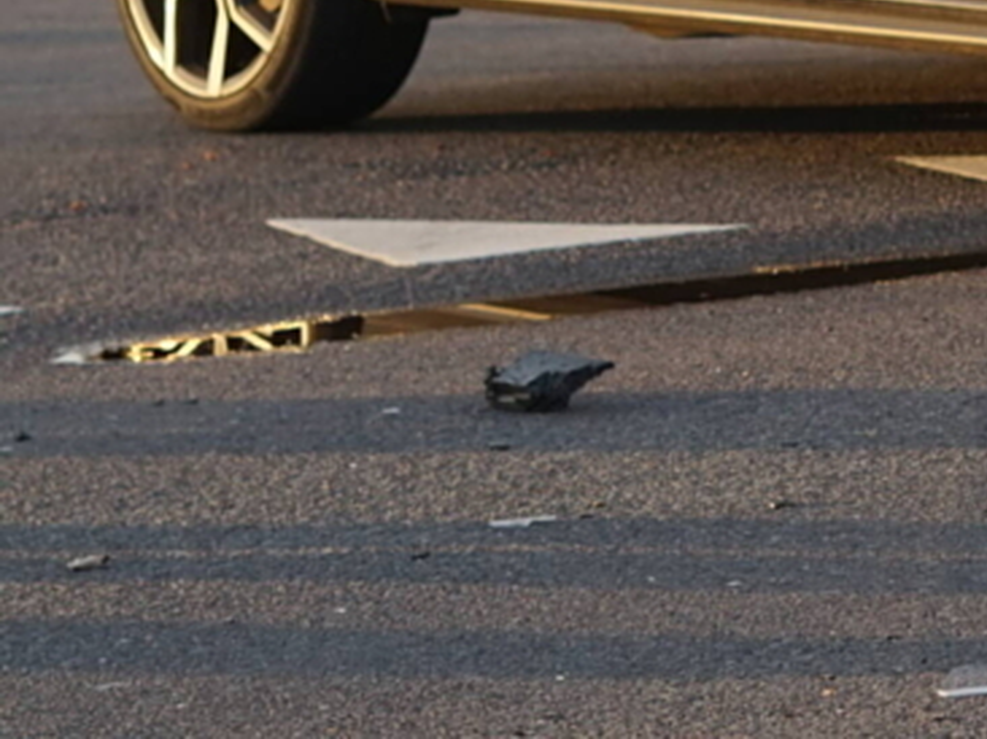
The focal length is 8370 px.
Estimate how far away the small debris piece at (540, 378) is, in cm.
1001.2
